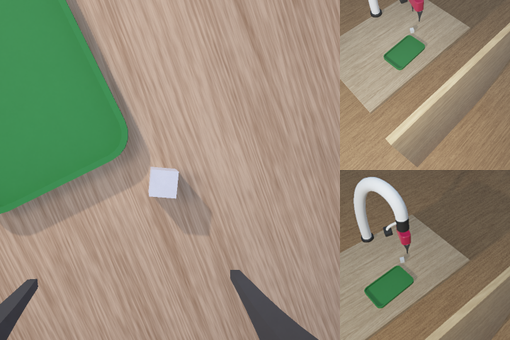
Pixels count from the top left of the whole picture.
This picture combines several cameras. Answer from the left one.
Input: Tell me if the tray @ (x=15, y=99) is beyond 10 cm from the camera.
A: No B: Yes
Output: B
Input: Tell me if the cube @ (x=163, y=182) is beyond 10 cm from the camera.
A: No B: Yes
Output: B
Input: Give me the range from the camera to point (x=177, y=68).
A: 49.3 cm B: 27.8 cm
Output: B
